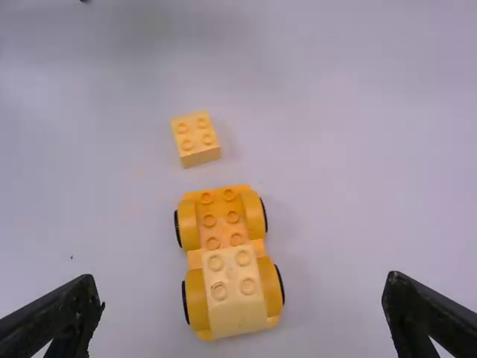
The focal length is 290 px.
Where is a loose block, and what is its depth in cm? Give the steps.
Position in the image: (195, 139)
Edge pixels: (189, 114), (203, 162)
Apparent size = √((203 - 189)² + (162 - 114)²) = 50 px
Actual size ≈ 4.0 cm
Depth = focal length · actual size / apparent size = 290 · 4.0 / 50 = 23.2 cm
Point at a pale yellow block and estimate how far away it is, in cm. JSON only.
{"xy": [235, 291], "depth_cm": 16.0}
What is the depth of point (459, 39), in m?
0.320
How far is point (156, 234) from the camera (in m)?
0.211
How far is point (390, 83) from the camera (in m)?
0.287
